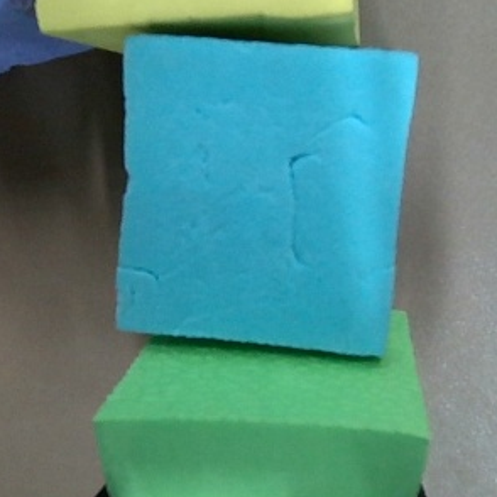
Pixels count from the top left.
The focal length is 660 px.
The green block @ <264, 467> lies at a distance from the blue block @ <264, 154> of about 6.0 cm.
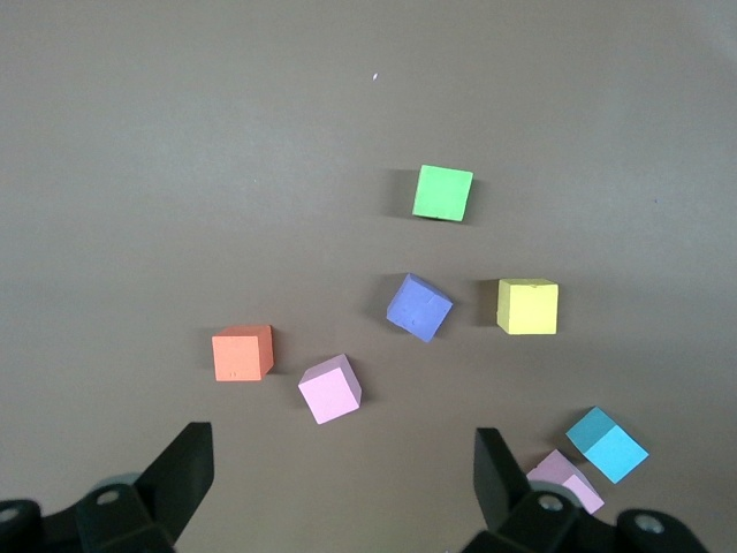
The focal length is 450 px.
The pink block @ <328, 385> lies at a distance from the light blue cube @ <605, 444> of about 36.6 cm.
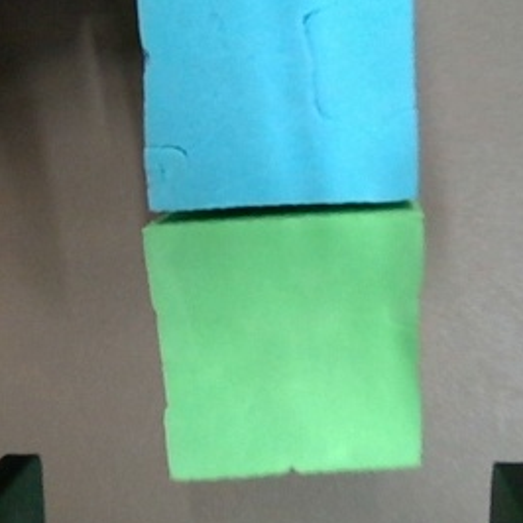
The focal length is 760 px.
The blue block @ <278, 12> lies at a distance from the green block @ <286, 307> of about 6.2 cm.
